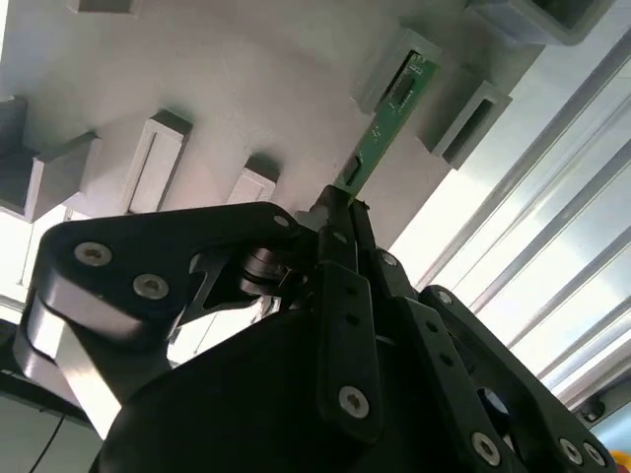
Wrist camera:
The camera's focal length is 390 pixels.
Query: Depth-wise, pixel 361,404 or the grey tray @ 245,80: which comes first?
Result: The nearer one is pixel 361,404.
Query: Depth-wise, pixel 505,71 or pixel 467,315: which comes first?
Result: The nearer one is pixel 467,315.
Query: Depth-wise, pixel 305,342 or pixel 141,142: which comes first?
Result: The nearer one is pixel 305,342.
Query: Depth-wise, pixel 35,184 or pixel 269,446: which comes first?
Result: The nearer one is pixel 269,446.
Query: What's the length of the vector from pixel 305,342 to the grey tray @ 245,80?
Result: I get 132mm.
